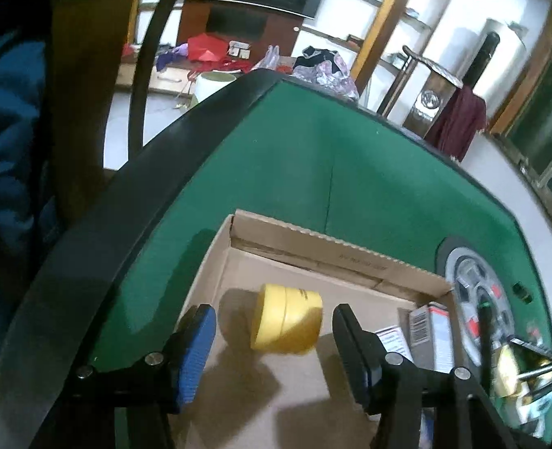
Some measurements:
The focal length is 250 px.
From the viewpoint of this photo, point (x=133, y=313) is 11.9 centimetres away.
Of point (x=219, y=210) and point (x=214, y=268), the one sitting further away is point (x=219, y=210).
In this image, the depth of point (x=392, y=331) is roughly 12.7 centimetres.
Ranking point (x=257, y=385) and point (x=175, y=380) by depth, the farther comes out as point (x=257, y=385).
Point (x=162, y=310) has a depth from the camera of 12.6 centimetres.
